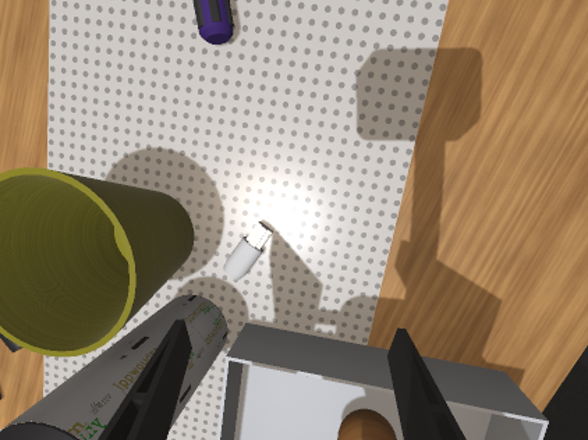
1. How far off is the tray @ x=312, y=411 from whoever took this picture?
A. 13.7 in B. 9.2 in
B
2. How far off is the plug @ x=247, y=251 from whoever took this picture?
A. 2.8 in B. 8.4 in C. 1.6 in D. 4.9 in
B
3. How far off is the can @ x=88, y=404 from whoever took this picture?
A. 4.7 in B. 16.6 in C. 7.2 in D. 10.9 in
A
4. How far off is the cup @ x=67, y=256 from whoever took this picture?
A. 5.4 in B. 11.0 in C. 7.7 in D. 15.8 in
C
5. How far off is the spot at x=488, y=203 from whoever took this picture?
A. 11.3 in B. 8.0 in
B
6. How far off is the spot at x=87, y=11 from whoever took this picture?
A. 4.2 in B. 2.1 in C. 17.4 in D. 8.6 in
D
